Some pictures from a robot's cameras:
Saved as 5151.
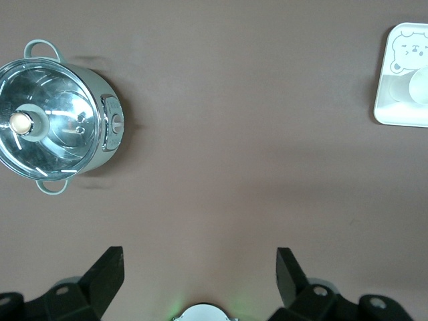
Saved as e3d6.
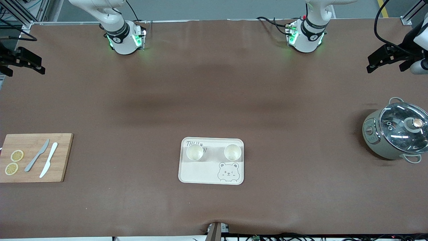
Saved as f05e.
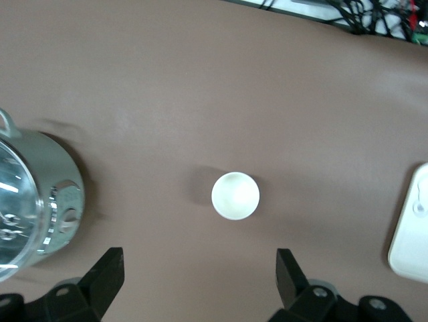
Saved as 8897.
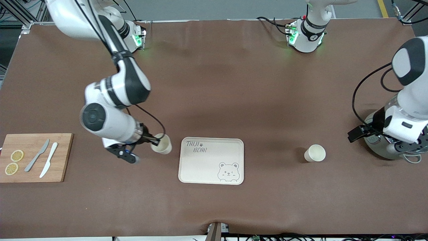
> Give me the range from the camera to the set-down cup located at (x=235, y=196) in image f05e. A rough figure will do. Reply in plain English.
Depth: 0.44 m.
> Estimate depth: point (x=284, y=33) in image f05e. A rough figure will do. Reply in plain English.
0.49 m or so.
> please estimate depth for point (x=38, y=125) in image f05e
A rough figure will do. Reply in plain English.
It's about 0.50 m away.
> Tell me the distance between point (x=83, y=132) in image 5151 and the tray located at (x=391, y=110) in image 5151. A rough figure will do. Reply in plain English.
0.70 m or so.
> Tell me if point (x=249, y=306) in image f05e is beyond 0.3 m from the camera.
yep
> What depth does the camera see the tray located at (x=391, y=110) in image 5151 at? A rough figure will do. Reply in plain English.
The camera is 0.60 m from the tray located at (x=391, y=110) in image 5151.
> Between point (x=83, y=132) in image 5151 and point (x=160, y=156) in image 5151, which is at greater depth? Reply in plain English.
Point (x=160, y=156) in image 5151 sits farther back.
